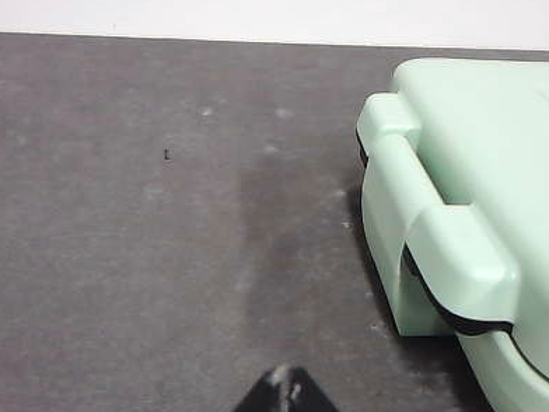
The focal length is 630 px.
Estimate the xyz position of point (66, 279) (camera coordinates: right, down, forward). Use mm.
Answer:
(-107, 38, 329)

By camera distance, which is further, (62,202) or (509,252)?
(62,202)

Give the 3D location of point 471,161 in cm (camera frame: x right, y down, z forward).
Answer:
(8.5, -1.9, 27.5)

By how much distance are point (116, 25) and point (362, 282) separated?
465mm

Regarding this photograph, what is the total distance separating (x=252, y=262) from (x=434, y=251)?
0.132 m

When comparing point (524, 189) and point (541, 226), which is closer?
point (541, 226)

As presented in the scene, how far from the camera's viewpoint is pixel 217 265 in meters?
0.346

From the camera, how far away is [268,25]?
27.48 inches

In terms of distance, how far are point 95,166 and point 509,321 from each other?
11.90 inches

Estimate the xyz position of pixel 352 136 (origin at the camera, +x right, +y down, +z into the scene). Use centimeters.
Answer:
(6.1, -5.4, 49.9)

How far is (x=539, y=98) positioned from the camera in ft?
1.109

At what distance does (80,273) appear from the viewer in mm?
333

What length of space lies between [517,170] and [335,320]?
4.38 inches

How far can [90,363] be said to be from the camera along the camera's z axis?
27.9cm

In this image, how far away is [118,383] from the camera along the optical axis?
0.885 feet

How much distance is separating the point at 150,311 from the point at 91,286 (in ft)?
0.120

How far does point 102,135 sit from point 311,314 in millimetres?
243

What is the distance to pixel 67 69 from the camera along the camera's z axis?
1.944 feet

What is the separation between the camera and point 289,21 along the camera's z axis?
27.45 inches

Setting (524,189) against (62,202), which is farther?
(62,202)

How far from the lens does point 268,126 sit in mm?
507

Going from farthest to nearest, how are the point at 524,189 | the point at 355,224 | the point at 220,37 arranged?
1. the point at 220,37
2. the point at 355,224
3. the point at 524,189

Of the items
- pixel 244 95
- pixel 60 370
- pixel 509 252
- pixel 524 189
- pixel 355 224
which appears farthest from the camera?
pixel 244 95
